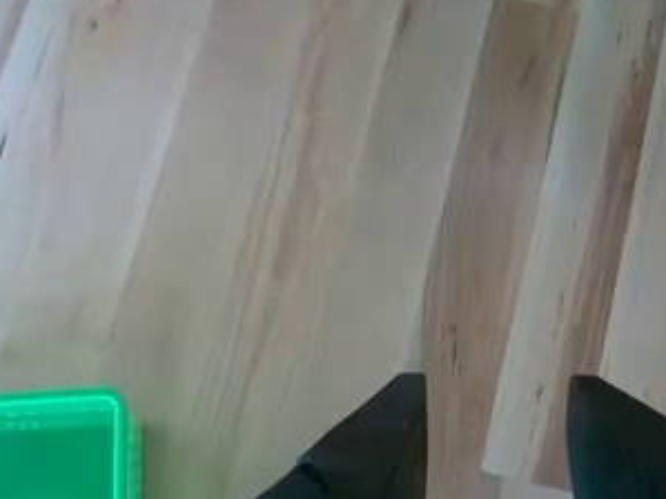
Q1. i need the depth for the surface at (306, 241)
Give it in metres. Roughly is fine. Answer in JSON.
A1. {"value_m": 0.34}

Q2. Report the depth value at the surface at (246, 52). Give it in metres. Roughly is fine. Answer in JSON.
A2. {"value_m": 0.36}

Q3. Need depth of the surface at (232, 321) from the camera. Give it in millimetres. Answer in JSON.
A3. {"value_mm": 339}

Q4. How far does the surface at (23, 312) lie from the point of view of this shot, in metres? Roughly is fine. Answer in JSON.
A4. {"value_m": 0.35}

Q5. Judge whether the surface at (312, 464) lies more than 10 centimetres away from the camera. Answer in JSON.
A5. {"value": false}

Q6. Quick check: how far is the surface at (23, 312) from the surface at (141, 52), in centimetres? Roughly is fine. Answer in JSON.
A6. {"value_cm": 13}

